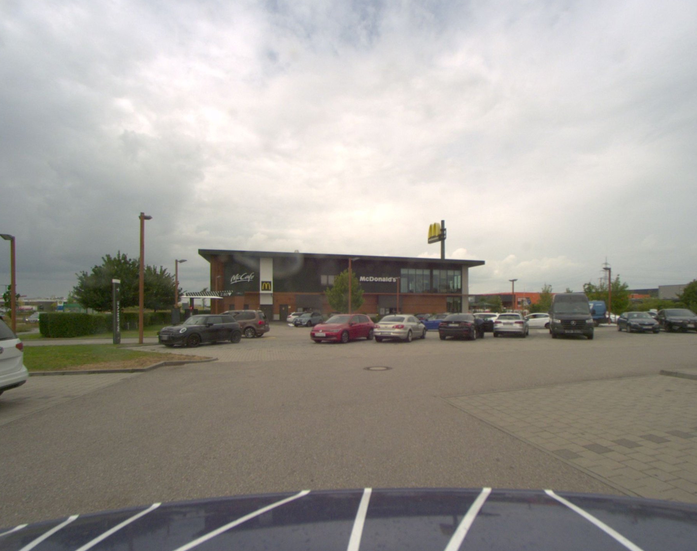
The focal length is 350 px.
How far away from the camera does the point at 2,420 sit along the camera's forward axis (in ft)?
18.9

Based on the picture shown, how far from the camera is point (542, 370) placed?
27.4ft

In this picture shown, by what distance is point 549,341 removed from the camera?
17243mm

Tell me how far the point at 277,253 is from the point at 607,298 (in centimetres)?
3922

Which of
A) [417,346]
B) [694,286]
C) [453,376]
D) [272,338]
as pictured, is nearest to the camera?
[453,376]

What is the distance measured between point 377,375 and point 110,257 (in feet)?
103

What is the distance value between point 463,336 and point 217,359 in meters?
11.6

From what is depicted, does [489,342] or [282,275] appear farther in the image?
[282,275]

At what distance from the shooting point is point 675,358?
33.2ft

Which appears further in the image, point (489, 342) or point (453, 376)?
point (489, 342)

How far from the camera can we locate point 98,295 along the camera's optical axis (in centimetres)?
2957

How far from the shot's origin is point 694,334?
19.8 m

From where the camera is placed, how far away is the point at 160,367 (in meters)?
10.3

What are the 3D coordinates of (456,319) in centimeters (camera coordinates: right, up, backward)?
(566, -227, -1787)

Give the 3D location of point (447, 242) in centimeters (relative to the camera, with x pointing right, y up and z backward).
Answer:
(2059, 662, -7253)

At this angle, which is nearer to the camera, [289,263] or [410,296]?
[289,263]

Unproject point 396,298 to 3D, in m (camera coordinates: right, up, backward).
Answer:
(7.12, -3.45, -51.15)

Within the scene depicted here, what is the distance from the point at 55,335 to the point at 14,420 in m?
20.2

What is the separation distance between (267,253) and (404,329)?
33729 mm

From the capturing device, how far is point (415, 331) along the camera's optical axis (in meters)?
17.8

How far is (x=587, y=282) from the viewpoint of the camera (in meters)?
52.6

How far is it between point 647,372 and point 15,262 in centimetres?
2941

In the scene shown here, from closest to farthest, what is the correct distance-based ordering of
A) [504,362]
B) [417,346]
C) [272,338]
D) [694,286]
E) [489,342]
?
[504,362], [417,346], [489,342], [272,338], [694,286]
